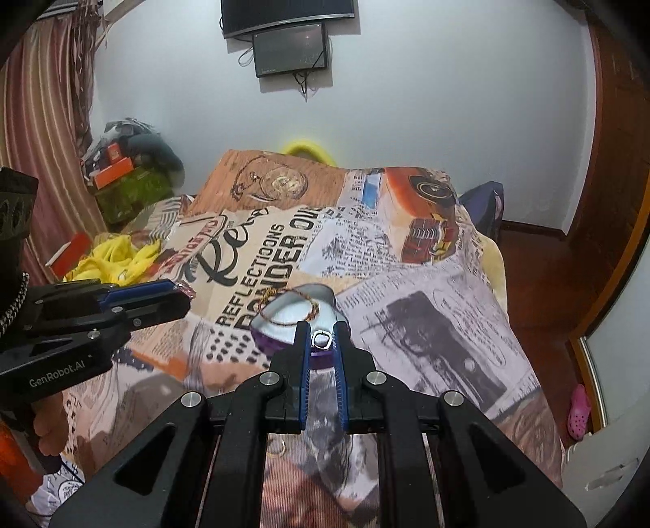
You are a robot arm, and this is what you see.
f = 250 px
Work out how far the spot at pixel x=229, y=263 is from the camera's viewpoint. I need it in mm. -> 377 millimeters
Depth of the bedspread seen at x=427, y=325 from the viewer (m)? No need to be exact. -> 0.26 meters
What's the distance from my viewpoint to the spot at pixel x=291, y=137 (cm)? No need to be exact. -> 133 centimeters
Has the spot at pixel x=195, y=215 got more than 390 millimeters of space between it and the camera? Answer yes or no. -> yes
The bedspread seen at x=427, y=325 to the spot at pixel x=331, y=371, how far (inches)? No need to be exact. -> 5 inches
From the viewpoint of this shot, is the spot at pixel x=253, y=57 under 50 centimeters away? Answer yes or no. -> no
